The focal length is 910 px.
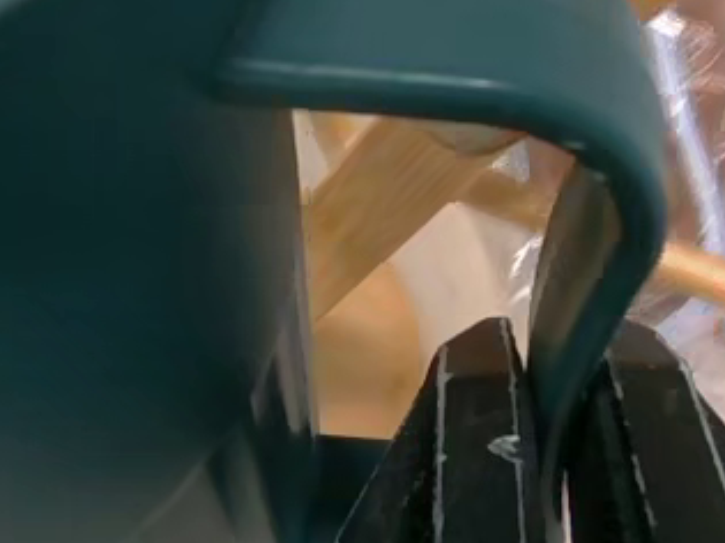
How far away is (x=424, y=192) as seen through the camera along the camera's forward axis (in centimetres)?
14.5

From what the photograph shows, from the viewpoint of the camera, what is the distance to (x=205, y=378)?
0.073 meters

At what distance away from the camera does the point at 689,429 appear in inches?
2.75

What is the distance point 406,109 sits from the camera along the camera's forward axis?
0.056 metres

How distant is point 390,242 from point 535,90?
0.103 metres

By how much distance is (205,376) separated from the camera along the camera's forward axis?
0.240 feet

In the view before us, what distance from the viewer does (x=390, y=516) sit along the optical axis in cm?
6.8

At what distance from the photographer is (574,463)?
0.078m

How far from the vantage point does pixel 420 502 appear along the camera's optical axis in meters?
0.068

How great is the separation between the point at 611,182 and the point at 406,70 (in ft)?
0.051

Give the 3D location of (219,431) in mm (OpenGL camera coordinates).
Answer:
(-12, -14, -79)

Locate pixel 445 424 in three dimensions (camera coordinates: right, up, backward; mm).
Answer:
(7, -12, -72)

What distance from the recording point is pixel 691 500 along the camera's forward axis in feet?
0.210

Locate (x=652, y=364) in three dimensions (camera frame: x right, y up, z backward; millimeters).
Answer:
(25, -8, -77)

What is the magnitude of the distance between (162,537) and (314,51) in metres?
0.049
